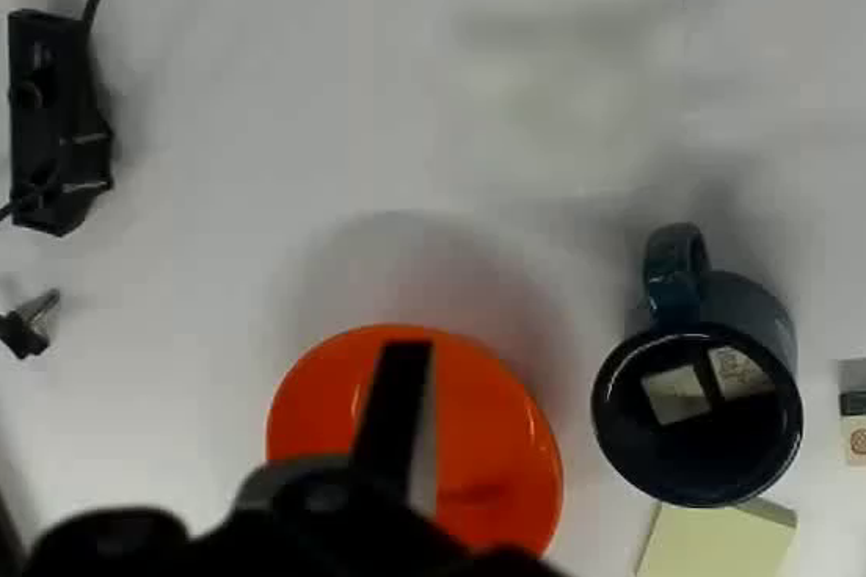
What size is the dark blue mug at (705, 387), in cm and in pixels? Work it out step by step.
True size ≈ 12.2 cm
Opposite edges: (663, 501), (747, 278)
Apparent size = √((747 - 663)² + (501 - 278)²) = 238 px
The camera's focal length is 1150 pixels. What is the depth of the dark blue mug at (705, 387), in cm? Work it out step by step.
Distance = focal length · true size / apparent size = 1150 · 12.2 / 238 = 58.9 cm
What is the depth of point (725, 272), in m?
0.611
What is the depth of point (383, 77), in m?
0.615
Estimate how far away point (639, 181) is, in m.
0.607
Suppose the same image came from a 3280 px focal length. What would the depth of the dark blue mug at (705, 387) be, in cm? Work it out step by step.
Distance = focal length · true size / apparent size = 3280 · 12.2 / 238 = 168.1 cm
